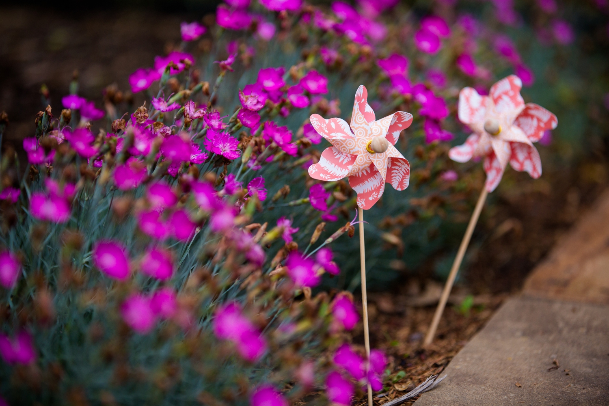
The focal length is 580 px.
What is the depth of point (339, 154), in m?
0.504
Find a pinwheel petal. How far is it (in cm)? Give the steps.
Location: (367, 186)
Edge pixels: (366, 209), (370, 164)
Span in pixels = √((370 - 366)² + (209 - 164)²) = 45 px
Actual span ≈ 4.0 cm
Distance from the camera = focal length · actual span / span in pixels = 580 · 4.0 / 45 = 51.6 cm
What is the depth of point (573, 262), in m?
0.733
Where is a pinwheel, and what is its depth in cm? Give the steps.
Location: (495, 148)
Edge pixels: (428, 343), (517, 76)
Span in pixels = √((517 - 428)² + (343 - 76)²) = 281 px
Actual span ≈ 28.2 cm
Distance from the camera = focal length · actual span / span in pixels = 580 · 28.2 / 281 = 58.2 cm
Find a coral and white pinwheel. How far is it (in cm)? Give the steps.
Location: (363, 151)
Edge pixels: (355, 93), (382, 193)
Span in pixels = √((382 - 355)² + (193 - 93)²) = 104 px
Actual span ≈ 8.9 cm
Distance from the camera = focal length · actual span / span in pixels = 580 · 8.9 / 104 = 49.6 cm
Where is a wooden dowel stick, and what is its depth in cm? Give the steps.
Location: (455, 268)
Edge pixels: (426, 344), (485, 187)
Span in pixels = √((485 - 426)² + (344 - 187)²) = 168 px
Actual span ≈ 17.5 cm
Distance from the camera = focal length · actual span / span in pixels = 580 · 17.5 / 168 = 60.4 cm
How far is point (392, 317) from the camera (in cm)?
70.0
